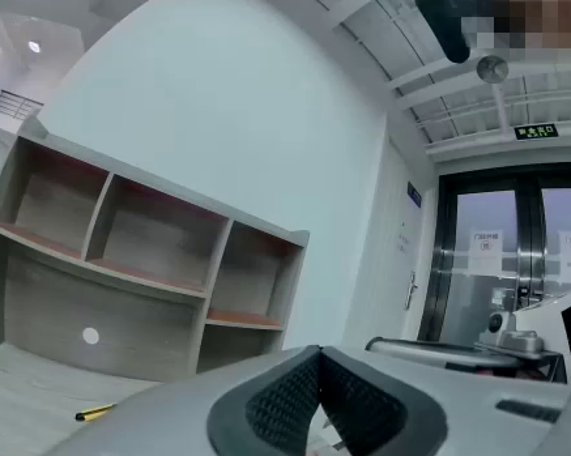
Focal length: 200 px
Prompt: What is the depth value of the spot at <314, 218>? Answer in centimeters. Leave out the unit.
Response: 84.7

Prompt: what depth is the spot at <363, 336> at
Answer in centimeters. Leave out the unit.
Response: 104.3

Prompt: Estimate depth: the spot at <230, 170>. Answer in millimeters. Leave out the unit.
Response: 675

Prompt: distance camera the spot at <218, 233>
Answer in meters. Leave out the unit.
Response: 0.580

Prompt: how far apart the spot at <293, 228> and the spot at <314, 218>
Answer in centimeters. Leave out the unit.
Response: 11.5

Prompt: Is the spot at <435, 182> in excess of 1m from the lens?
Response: Yep

